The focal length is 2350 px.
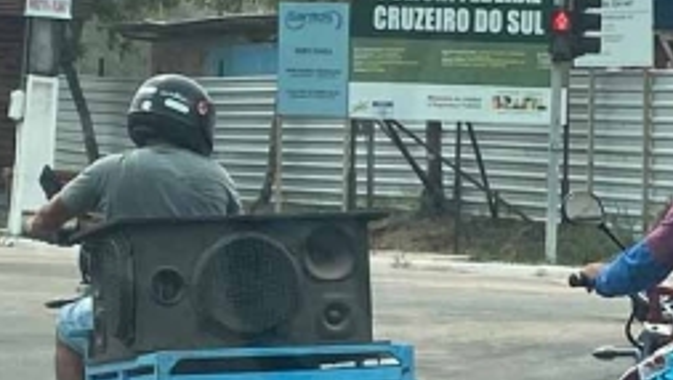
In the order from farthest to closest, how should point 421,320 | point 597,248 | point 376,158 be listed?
point 376,158, point 597,248, point 421,320

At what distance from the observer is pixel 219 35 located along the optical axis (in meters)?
48.2

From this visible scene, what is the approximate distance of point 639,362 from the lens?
24.9 ft

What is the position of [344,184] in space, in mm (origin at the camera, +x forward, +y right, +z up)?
(35885, 122, 81)

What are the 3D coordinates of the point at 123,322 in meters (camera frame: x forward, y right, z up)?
(7.76, -0.69, -0.44)

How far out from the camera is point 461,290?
79.1 feet

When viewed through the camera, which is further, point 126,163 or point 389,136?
point 389,136

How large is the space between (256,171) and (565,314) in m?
19.5

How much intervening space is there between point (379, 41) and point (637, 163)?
3.99 meters

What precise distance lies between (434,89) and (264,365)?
24.6 meters

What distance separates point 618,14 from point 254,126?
31.8ft

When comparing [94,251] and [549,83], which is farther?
[549,83]

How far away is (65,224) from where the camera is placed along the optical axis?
29.4 ft

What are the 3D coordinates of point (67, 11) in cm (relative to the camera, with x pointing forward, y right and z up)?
(3133, -354, 235)

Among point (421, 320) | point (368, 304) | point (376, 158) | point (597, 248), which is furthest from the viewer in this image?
point (376, 158)

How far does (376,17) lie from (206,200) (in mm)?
23649

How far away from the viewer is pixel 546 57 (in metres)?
31.9

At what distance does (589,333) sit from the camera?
1915cm

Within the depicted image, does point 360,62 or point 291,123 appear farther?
point 291,123

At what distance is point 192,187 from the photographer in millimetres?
8767

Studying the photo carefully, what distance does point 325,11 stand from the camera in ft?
106

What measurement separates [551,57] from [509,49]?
2.19 meters

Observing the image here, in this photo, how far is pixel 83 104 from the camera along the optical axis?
43937 mm
